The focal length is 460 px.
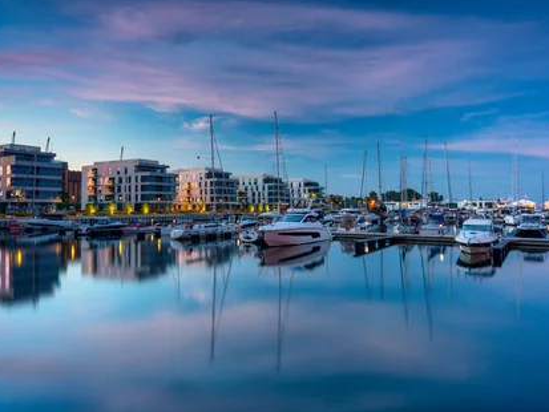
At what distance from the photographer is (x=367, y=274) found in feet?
105

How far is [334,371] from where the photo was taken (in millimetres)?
13521

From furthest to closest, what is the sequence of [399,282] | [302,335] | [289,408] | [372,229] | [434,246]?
1. [372,229]
2. [434,246]
3. [399,282]
4. [302,335]
5. [289,408]

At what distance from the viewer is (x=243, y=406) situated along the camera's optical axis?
11.4 meters

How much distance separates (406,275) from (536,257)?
15.2 m

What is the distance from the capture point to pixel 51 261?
41.8m

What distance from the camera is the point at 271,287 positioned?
89.6ft

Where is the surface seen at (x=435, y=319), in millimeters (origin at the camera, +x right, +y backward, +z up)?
(6954, -19525, -4923)

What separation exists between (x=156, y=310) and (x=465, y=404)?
15.3m

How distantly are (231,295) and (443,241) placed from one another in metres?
30.2

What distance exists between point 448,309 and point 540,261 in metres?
19.7

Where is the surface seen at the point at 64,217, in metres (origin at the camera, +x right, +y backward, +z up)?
(-36.00, -81.90, -1.97)

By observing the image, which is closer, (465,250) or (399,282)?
(399,282)

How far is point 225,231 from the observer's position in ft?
209

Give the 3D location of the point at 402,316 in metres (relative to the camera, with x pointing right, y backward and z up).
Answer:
(5.68, -20.18, -4.94)

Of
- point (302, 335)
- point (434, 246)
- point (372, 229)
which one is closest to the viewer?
point (302, 335)

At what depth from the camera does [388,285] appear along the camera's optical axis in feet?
91.7

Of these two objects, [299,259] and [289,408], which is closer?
[289,408]

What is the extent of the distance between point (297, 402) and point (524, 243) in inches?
1585

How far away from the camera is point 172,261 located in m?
40.4

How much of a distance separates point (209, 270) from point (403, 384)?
23.7 meters

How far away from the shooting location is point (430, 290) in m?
25.9

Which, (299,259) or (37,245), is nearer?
(299,259)
